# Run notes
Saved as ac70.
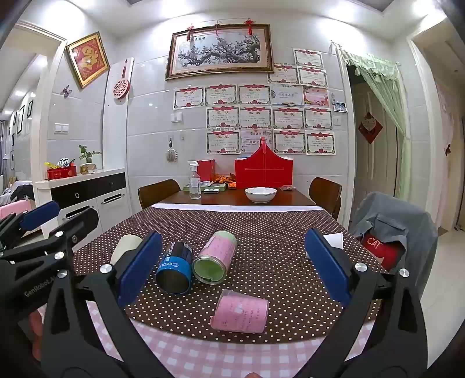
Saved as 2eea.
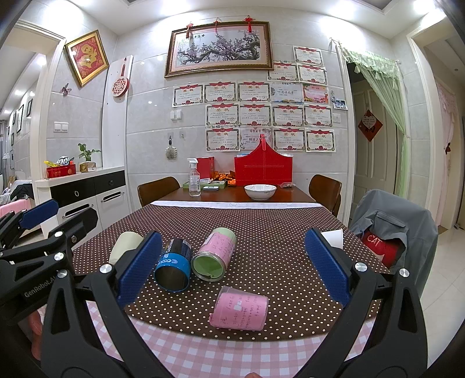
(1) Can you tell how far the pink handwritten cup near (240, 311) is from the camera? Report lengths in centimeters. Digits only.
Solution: 18.6
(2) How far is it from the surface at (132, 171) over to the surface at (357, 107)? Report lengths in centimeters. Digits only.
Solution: 288.8
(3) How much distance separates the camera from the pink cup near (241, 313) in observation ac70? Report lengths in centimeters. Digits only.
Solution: 18.7
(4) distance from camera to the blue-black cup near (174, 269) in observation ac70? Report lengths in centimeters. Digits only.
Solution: 27.0
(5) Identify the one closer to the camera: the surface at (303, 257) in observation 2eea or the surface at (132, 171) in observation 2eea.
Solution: surface at (303, 257) in observation 2eea
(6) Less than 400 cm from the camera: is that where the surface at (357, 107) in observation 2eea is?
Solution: yes
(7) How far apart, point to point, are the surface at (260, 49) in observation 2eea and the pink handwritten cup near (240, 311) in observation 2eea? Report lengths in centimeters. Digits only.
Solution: 171.6
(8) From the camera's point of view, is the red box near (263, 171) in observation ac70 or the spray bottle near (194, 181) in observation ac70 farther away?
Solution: red box
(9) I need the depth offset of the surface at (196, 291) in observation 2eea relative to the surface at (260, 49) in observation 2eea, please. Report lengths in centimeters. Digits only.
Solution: -98.7
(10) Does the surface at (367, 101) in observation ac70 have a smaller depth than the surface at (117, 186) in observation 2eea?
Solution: no
